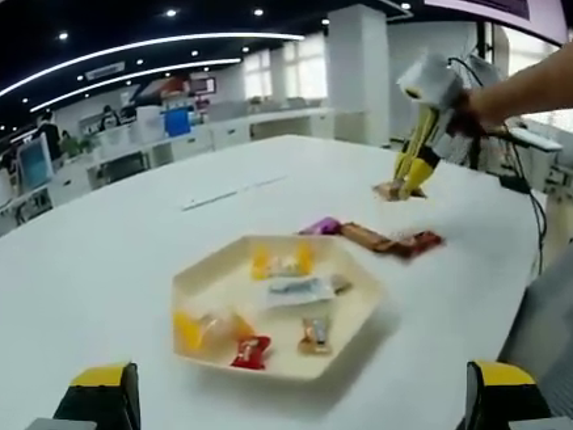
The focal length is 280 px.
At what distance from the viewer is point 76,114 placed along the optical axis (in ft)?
16.458

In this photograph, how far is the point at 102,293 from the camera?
12.62 inches

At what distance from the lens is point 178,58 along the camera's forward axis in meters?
5.606

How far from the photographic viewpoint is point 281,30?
16.662ft

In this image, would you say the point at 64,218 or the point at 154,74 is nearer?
the point at 64,218

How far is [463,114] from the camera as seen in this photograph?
301mm

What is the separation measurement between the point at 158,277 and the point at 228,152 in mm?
846

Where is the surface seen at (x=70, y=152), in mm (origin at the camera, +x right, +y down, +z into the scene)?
(-4343, -1413, 4236)

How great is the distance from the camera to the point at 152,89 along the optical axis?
553.8 centimetres

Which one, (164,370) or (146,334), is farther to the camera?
(146,334)

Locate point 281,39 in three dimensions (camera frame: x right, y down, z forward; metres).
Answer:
(-0.158, -4.082, 5.510)

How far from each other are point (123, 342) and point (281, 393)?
181 mm

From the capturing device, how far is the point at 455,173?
68.5 centimetres

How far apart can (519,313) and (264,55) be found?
6941mm

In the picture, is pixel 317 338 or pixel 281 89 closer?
pixel 317 338

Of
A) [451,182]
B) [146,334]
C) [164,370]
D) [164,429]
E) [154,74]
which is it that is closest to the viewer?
[164,429]

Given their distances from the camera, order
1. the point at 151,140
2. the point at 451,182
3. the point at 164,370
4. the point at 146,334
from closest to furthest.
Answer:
the point at 164,370 < the point at 146,334 < the point at 451,182 < the point at 151,140

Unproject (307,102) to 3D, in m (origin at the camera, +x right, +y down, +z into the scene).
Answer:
(0.364, -2.055, 4.770)

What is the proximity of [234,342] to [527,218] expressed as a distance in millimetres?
594

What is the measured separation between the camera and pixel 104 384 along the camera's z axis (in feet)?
0.231

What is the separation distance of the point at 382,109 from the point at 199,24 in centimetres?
374.9

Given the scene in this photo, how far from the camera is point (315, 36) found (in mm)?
4960

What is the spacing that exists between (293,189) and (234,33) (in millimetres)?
5604
